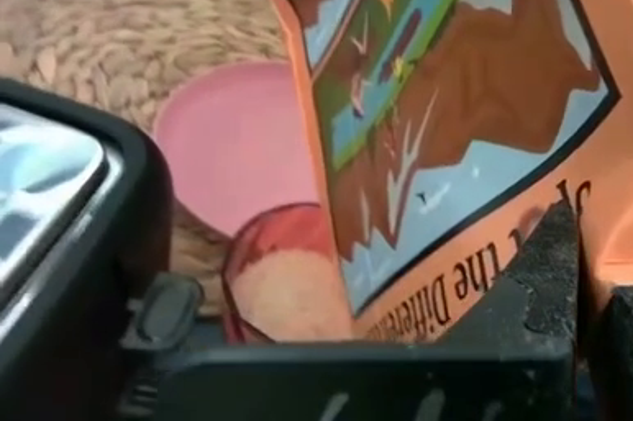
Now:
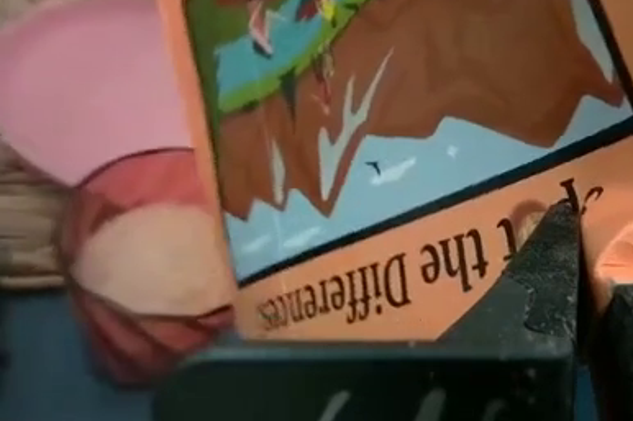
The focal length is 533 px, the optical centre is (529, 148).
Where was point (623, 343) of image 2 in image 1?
on the gripper
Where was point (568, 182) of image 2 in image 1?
moved
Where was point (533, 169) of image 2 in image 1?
moved
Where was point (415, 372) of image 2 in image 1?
on the gripper
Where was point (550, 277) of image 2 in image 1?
on the gripper
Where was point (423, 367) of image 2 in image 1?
on the gripper
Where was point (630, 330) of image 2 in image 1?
on the gripper
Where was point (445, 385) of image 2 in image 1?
on the gripper
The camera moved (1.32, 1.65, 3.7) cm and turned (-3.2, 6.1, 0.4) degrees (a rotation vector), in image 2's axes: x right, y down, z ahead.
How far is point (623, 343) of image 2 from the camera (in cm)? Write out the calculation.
Match in image 1: it moves with the camera, so can't triangulate
Depth by eye ≈ 7.0 cm
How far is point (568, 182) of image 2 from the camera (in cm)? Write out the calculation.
Match in image 1: it moved, so can't triangulate
Depth by eye ≈ 10.9 cm
